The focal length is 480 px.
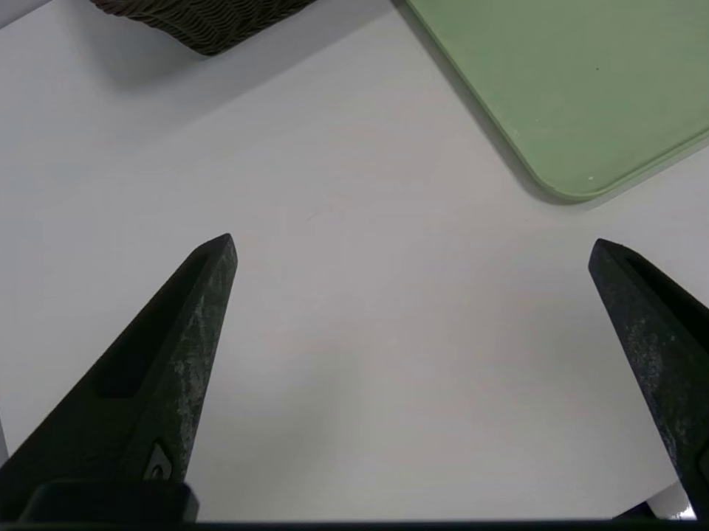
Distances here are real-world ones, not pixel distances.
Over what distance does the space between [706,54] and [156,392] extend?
1.340 feet

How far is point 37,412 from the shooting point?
1.165 feet

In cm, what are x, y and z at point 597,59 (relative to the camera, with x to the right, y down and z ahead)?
(17.7, -15.0, 33.7)

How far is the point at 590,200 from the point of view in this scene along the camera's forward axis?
1.030ft

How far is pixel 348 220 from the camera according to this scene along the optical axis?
34.6 centimetres

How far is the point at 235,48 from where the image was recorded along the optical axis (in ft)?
1.351

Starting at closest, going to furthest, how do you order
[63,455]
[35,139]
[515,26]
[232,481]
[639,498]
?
[63,455], [639,498], [232,481], [515,26], [35,139]

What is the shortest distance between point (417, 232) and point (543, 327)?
0.344 ft

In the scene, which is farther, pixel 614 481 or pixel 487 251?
pixel 487 251

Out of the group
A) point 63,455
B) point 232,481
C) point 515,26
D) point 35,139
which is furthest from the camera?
point 35,139

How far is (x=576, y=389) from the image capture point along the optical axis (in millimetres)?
284

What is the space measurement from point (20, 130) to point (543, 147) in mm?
446

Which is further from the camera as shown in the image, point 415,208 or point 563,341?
point 415,208

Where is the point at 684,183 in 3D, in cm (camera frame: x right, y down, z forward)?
(21.8, -5.5, 30.3)

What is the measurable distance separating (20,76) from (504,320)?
0.484 m

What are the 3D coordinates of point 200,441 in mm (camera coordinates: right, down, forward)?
(-103, 119, 324)

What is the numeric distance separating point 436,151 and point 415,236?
0.220 ft

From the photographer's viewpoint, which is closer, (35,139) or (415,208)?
(415,208)

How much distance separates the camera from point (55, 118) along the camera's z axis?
1.416 ft

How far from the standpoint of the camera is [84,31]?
45.4 cm

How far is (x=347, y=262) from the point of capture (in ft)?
1.107

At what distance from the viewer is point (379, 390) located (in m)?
0.308

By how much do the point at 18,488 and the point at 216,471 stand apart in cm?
27.9
